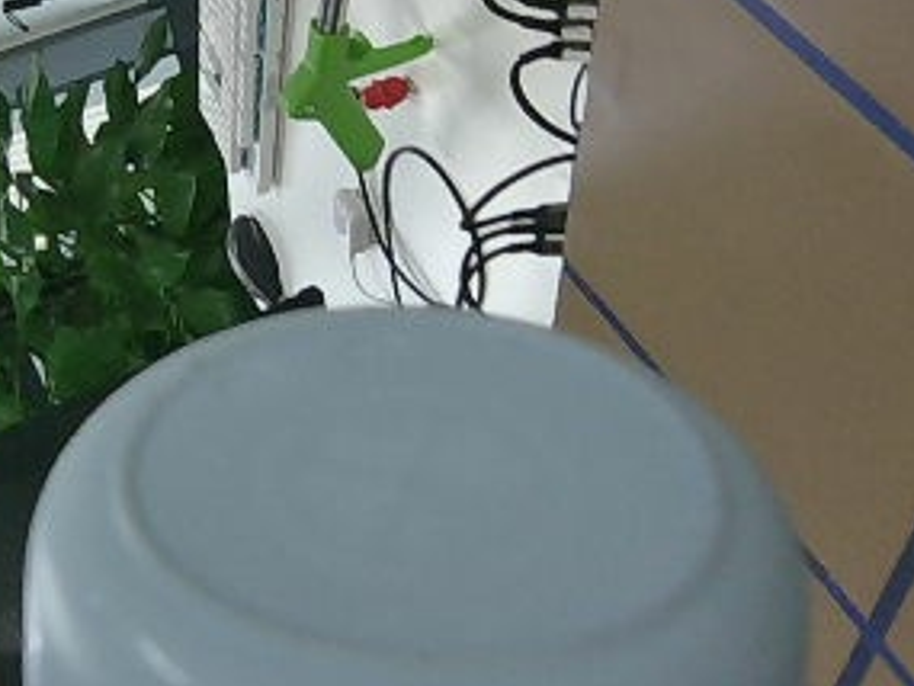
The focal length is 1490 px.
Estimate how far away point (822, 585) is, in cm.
66.7
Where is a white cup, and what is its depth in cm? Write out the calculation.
Location: (421, 623)
Edges: (27, 628), (803, 628)
Apparent size = 803 - 27 = 776 px
Physical size: about 5.7 cm
Depth = focal length * physical size / apparent size = 1490 * 5.7 / 776 = 10.9 cm
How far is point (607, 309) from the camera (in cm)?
76.5
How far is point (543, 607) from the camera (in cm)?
10.5
